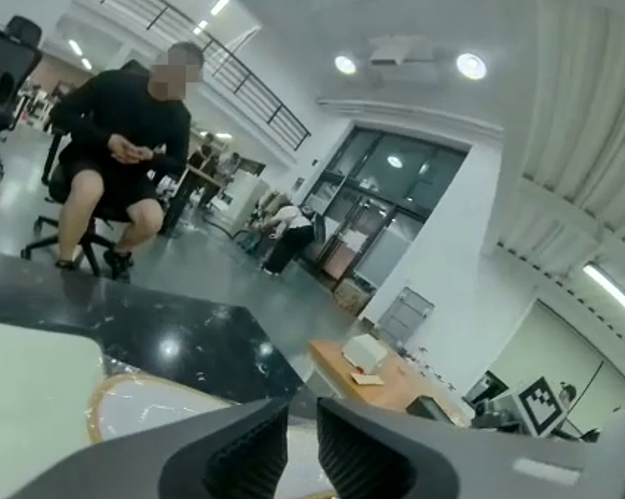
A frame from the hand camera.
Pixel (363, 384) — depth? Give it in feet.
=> Around 2.2ft.
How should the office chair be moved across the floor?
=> Roll it slowly once it's empty.
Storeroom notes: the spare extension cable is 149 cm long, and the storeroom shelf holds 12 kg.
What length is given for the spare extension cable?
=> 149 cm
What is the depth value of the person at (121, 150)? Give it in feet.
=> It's roughly 2.3ft from the lens.
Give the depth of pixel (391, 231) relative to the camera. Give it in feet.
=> 15.2ft or so.
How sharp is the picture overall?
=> It is somewhat soft and grainy, with fine details in the background blurred.
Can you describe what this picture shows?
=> A tilted wide-angle view past a dark gripper shows a large indoor workspace with a seated person in black, someone bending over near glass doors, and a wooden desk holding a white box-like object.
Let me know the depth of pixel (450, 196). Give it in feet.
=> Somewhere near 12.9ft.
